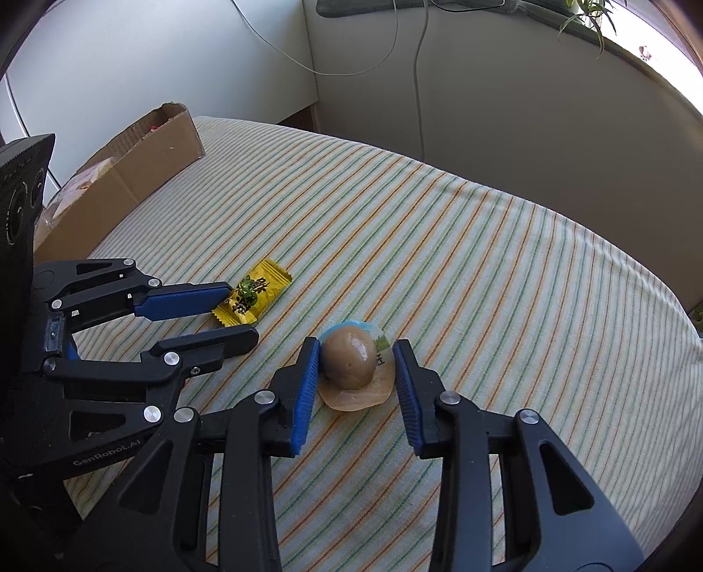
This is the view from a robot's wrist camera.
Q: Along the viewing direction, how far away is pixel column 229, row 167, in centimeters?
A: Depth: 23.0 centimeters.
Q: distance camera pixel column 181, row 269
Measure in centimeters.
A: About 16.8 centimeters from the camera.
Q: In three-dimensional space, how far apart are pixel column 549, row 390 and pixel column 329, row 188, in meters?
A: Around 0.195 meters.
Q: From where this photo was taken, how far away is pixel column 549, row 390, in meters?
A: 0.103 meters from the camera.
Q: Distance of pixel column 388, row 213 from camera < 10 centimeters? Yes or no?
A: No.
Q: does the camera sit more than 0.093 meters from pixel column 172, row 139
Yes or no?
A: Yes.
